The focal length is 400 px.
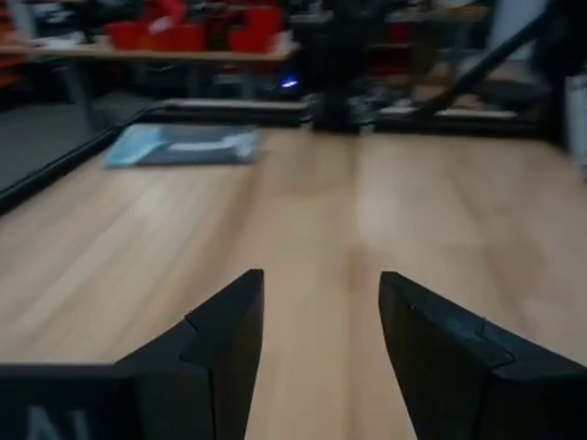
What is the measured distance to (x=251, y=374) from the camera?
0.284 ft

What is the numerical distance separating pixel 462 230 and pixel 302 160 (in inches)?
10.46

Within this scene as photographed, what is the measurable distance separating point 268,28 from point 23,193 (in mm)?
2187

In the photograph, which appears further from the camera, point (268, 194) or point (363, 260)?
point (268, 194)

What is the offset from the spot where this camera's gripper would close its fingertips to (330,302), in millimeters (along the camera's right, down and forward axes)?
(21, 48, 218)

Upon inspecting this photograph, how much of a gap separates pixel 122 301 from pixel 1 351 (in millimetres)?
86

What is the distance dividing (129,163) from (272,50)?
2.073 m

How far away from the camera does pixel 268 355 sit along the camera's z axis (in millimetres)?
279

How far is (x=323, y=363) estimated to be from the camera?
0.273 meters

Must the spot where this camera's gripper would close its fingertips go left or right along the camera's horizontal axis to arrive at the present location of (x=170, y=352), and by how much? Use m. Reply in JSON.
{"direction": "left", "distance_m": 0.029}

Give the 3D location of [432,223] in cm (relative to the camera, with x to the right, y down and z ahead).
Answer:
(15.5, 0.3, 44.4)

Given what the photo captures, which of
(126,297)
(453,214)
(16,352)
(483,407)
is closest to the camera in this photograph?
(483,407)

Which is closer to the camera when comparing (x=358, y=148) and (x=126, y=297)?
(x=126, y=297)

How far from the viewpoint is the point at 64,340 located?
0.941 ft

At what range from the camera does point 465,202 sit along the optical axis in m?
0.491

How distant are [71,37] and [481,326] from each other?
3380 mm

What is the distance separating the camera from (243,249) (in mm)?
393

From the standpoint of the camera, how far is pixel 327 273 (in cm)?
36.2

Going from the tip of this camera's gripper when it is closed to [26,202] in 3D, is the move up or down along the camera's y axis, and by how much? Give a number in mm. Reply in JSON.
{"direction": "up", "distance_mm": 42}

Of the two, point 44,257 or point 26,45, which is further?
point 26,45

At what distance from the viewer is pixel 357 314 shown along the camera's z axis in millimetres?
316

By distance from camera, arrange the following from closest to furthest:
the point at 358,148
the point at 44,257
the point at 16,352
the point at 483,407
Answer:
the point at 483,407
the point at 16,352
the point at 44,257
the point at 358,148

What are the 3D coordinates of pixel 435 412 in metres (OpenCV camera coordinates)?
(0.028, 0.037, 0.076)

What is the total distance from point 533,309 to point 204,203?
0.356 m

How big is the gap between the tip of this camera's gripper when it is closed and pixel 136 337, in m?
0.231

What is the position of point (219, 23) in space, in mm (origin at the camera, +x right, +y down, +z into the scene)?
(-459, -1215, 2450)

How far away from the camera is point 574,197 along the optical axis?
1.652 ft
